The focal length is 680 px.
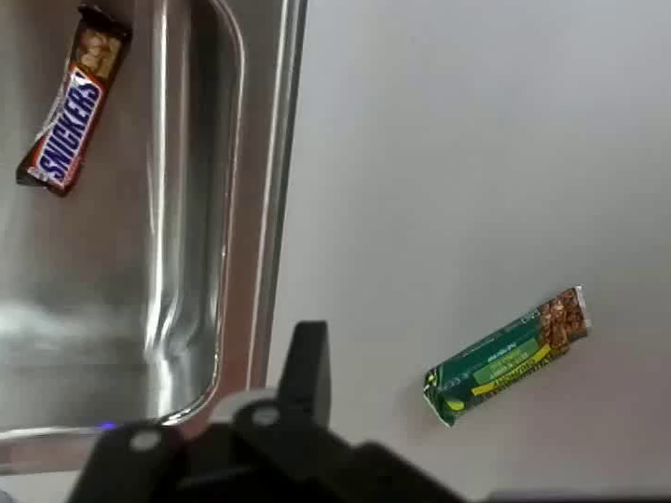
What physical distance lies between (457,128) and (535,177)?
2.65 inches

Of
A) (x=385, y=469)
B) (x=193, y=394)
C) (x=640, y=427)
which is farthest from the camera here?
(x=640, y=427)

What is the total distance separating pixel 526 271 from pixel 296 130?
0.19 m

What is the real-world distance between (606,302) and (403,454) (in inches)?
7.91

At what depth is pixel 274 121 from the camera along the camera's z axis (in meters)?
0.39

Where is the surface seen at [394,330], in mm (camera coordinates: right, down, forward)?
(43, 56, 485)

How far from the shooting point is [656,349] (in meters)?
0.54

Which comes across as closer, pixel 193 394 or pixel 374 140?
pixel 374 140

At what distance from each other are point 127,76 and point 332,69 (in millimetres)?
164

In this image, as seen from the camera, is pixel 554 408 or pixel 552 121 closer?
pixel 552 121

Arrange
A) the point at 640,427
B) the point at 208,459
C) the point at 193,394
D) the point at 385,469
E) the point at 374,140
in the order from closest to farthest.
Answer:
1. the point at 385,469
2. the point at 208,459
3. the point at 374,140
4. the point at 193,394
5. the point at 640,427

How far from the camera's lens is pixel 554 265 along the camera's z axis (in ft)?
1.57

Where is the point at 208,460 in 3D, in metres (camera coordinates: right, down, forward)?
(-0.021, 0.035, 0.113)

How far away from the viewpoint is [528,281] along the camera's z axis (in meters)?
0.48

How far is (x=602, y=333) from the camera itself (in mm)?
517

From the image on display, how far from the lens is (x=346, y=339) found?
19.01 inches

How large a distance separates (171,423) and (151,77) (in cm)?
23.9

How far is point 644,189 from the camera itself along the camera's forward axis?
1.514 ft

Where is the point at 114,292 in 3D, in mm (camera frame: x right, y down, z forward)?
(-173, 33, 548)

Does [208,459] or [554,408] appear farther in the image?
[554,408]

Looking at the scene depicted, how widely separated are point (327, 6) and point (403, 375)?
0.877 feet

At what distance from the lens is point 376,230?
44.3 cm

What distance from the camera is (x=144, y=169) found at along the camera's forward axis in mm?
508
